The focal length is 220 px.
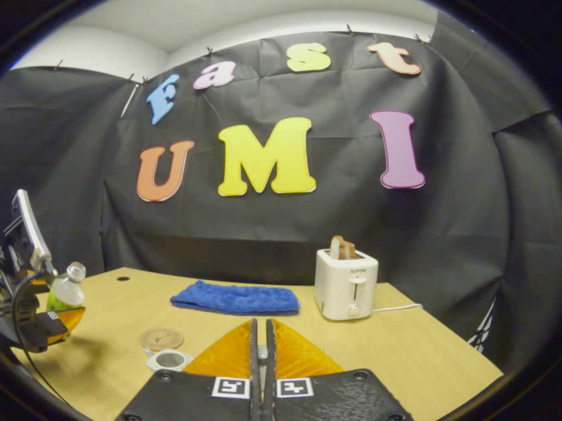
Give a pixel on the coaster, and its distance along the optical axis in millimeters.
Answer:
(160, 339), 301 millimeters

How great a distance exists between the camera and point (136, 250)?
83.6 centimetres

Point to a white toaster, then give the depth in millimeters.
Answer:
(346, 284), 409 millimeters

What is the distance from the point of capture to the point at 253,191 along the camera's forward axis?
2.330ft

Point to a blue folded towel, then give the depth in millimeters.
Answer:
[234, 299], 523 millimeters

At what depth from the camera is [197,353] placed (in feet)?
0.92

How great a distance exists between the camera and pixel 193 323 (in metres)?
0.40

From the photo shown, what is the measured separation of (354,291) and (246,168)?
0.54 metres

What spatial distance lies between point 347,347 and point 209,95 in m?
1.12

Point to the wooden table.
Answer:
(423,367)

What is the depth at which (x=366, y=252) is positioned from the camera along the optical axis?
61.5 cm

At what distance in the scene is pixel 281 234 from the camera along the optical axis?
66.7cm

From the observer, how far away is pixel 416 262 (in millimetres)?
568

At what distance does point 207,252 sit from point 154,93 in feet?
3.69

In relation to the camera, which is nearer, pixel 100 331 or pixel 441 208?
pixel 100 331

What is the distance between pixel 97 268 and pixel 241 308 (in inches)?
37.34

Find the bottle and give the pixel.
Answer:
(68, 291)

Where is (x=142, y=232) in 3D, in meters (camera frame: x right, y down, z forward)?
(-0.594, 0.088, 0.817)

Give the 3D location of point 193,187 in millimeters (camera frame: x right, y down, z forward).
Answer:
(-324, -107, 780)

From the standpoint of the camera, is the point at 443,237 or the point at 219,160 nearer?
the point at 443,237

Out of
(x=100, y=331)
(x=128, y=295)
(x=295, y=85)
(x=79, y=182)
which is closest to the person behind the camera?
(x=100, y=331)

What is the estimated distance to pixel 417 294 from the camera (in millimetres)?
557
